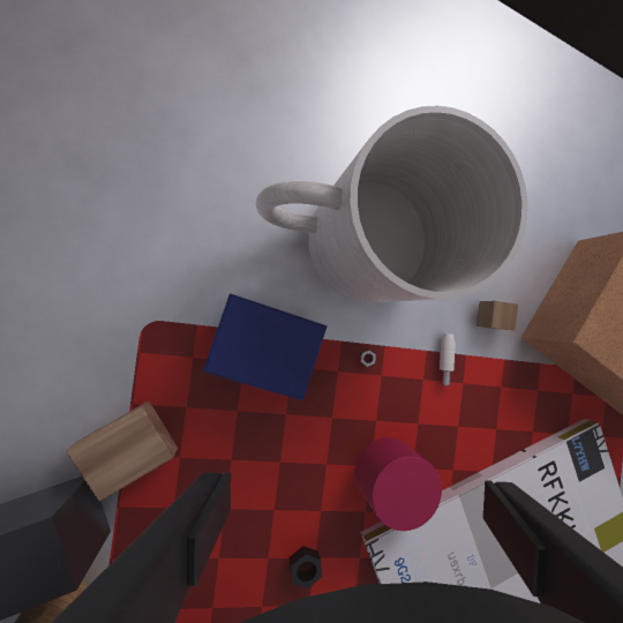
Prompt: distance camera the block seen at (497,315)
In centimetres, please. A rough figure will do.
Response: approx. 28cm

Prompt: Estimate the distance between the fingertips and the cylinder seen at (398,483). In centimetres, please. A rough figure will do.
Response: approx. 13cm

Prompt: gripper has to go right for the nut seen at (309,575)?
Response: no

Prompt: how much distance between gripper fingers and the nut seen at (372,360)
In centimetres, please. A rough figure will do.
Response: approx. 15cm

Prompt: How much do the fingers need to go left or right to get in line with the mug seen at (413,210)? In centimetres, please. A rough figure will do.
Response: right: 5cm

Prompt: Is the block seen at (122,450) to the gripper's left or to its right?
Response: left

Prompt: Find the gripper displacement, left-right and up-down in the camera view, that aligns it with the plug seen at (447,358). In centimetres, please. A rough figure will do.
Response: right: 7cm / up: 1cm

